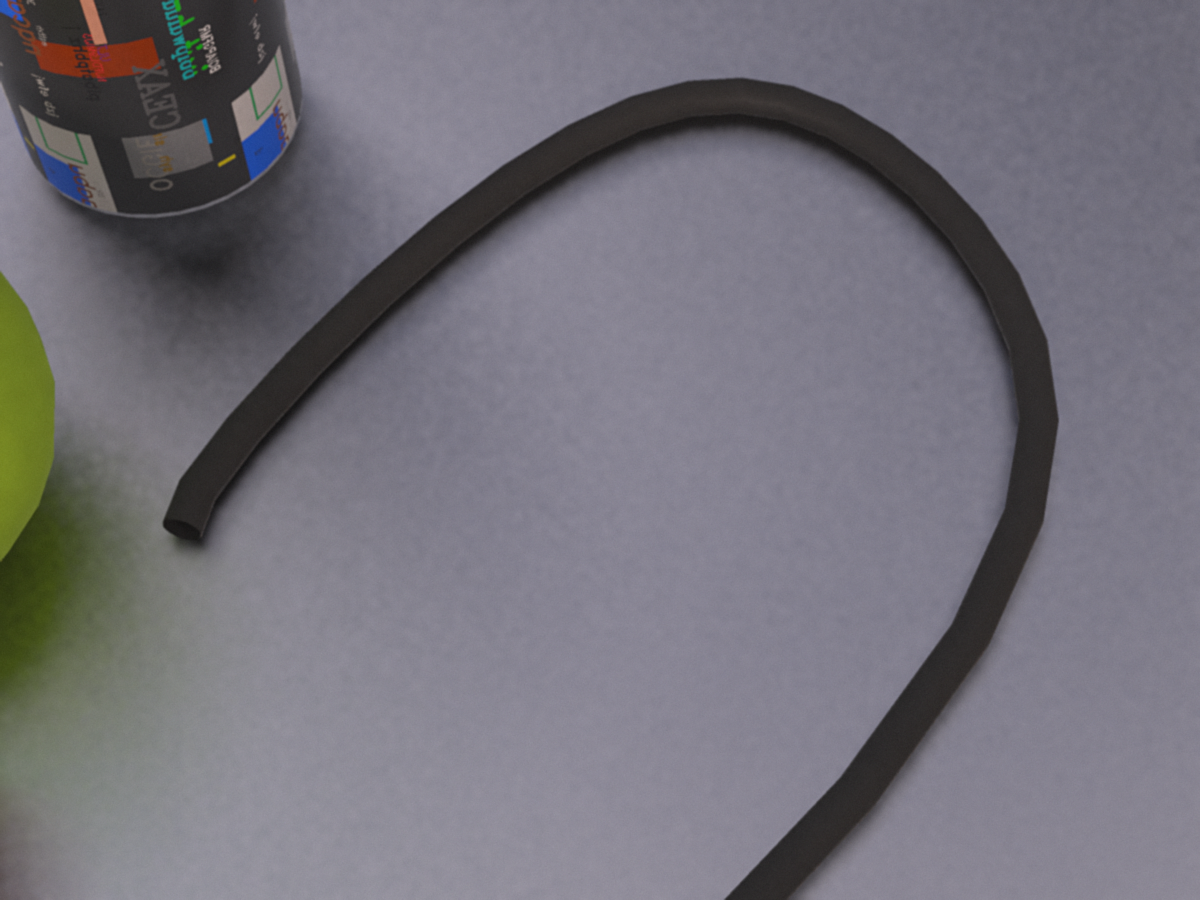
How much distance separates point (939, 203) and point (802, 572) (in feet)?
0.26

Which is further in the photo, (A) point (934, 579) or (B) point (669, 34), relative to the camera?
(B) point (669, 34)

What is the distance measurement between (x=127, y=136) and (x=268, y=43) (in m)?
0.03

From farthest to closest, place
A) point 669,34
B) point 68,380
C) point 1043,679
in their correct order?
point 669,34 > point 68,380 > point 1043,679

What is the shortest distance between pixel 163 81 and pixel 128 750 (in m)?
0.11

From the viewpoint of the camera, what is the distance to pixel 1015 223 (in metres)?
0.37

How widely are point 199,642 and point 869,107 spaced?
0.16 metres

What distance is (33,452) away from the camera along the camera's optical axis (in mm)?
309

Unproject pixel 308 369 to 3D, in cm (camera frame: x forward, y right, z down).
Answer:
(35.0, -5.1, -1.4)

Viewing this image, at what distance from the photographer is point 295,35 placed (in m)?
0.40

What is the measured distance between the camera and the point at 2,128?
1.266 feet

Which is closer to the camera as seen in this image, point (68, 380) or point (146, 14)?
point (146, 14)

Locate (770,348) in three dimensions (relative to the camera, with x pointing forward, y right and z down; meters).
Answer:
(0.357, 0.030, -0.018)

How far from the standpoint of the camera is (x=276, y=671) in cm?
32.6

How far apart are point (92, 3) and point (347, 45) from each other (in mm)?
81

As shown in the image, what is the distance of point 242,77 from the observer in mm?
352

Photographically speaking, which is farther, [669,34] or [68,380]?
[669,34]

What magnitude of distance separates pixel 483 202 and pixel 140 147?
61mm

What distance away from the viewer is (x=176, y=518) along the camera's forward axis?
33.3 centimetres

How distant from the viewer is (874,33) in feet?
1.30

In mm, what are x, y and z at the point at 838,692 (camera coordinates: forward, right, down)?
(323, 38, 39)

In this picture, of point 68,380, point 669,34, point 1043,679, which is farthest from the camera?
point 669,34

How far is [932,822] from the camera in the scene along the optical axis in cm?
31.1
